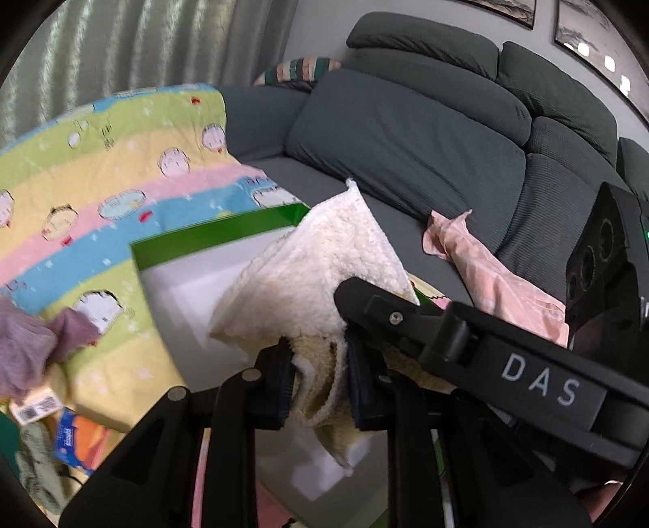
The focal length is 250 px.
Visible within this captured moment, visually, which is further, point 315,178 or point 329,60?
point 329,60

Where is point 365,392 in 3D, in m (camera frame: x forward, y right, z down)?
(0.074, 0.014, 0.042)

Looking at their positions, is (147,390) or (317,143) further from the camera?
(317,143)

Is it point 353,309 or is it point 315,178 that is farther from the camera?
point 315,178

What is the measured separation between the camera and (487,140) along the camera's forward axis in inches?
19.38

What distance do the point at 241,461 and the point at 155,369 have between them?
0.19m

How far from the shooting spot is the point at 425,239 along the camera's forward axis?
1.640 ft

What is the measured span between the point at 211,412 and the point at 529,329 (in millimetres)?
472

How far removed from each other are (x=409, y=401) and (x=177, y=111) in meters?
0.64

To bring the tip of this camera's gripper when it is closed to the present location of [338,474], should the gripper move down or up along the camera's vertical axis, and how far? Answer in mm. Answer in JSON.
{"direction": "down", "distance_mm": 122}

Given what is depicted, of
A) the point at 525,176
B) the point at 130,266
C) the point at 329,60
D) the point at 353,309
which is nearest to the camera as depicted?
the point at 353,309

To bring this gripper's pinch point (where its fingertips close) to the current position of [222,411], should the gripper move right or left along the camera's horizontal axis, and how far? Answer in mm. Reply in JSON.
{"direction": "left", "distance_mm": 29}

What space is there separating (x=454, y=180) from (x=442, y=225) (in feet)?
0.47

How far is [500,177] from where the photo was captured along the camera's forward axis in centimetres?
48.6

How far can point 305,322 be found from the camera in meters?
0.11

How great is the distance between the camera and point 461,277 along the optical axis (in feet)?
1.38

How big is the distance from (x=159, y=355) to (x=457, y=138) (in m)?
0.72

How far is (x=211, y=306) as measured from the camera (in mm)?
228

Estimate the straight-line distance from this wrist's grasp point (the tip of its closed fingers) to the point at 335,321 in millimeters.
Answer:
25

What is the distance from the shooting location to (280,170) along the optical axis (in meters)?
0.62

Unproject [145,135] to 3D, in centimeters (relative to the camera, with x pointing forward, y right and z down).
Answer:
(37.6, -38.6, -28.1)

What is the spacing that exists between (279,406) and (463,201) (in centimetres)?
59.2

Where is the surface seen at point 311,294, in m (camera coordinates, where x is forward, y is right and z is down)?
(0.109, -0.006, 0.013)

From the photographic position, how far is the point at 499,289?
0.35 m

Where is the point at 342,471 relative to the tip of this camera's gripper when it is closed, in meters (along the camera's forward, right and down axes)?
(0.010, 0.014, 0.121)

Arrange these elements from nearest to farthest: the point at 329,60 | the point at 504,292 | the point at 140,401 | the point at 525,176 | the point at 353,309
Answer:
the point at 353,309 → the point at 140,401 → the point at 504,292 → the point at 525,176 → the point at 329,60

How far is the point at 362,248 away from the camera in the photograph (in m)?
0.11
